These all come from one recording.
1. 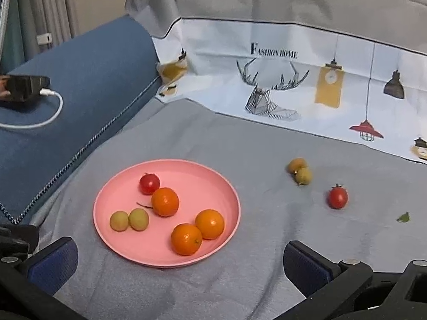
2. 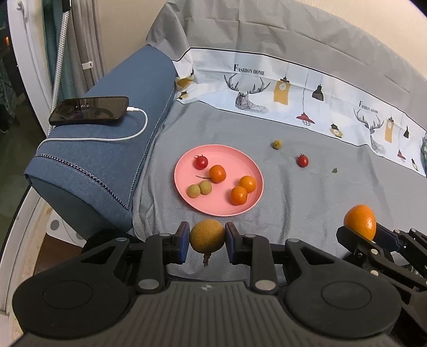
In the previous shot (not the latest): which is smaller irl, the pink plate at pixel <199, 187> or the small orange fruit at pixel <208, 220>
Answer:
The small orange fruit.
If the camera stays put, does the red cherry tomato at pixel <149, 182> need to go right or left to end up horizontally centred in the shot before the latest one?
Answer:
Right.
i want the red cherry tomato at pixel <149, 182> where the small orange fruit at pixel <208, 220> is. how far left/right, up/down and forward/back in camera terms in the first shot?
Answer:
0.081 m right, 0.045 m down, 0.071 m back.
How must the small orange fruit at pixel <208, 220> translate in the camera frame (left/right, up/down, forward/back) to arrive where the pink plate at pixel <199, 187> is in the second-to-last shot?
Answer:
0.007 m left, 0.036 m up, 0.081 m forward.
